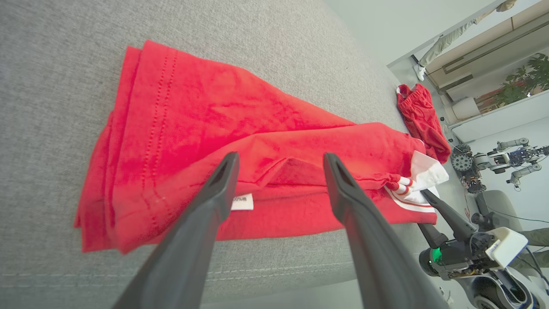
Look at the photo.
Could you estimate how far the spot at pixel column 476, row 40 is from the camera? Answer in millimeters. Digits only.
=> 2335
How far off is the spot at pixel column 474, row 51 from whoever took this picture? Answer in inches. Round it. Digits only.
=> 97
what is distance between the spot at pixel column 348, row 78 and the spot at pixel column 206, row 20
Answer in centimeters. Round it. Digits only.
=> 21
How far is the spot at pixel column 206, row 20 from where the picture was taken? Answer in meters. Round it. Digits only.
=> 0.17
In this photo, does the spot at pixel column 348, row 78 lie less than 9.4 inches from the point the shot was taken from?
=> No.
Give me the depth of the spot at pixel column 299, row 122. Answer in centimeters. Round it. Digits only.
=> 18
